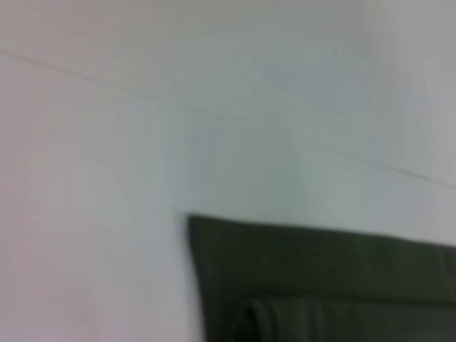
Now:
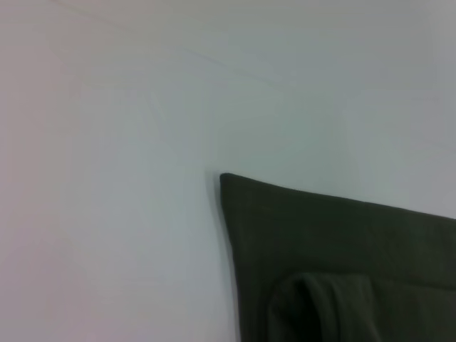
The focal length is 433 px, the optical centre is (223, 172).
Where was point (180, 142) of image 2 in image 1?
[151, 183]
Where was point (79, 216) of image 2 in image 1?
[64, 262]
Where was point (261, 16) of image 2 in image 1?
[221, 54]
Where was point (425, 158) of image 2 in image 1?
[369, 179]
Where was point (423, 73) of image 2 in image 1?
[369, 96]
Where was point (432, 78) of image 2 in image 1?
[377, 101]
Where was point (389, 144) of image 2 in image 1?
[337, 168]
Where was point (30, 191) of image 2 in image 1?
[20, 243]
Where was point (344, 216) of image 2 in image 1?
[298, 240]
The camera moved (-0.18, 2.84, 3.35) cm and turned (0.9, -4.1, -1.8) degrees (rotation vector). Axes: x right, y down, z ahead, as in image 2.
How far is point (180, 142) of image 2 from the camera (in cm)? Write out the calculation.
Same point in image 1: (151, 183)
Lens distortion: small
Without the rotation = (151, 183) rotated by (-0.9, 4.1, 1.8) degrees = (182, 188)
Disparity in y = 188 - 142 = 46 px
Pixels from centre = 188 - 172 = 16 px
Depth = (focal length * move down - pixels from centre * move ahead) / disparity = (433 * 2.84 - 16 * 3.35) / 46 = (1229.72 - 53.6) / 46 = 1176.12 / 46 = 25.6 cm
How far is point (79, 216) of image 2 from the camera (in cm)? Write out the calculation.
Same point in image 1: (64, 262)
Lens distortion: small
Without the rotation = (64, 262) rotated by (-0.9, 4.1, 1.8) degrees = (95, 262)
Disparity in y = 262 - 216 = 46 px
Pixels from centre = 262 - 172 = 90 px
Depth = (focal length * move down - pixels from centre * move ahead) / disparity = (433 * 2.84 - 90 * 3.35) / 46 = (1229.72 - 301.5) / 46 = 928.22 / 46 = 20.2 cm
